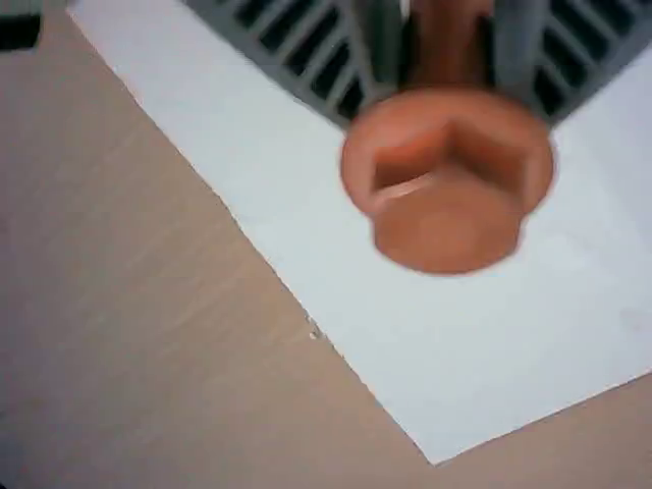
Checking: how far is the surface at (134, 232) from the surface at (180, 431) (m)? Approximately 0.161 metres
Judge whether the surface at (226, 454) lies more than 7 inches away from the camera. Yes
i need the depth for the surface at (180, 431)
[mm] Approximately 326 millimetres
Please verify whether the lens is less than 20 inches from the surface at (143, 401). Yes
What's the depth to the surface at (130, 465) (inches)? Approximately 12.1 inches
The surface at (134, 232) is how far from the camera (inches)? Approximately 15.0 inches
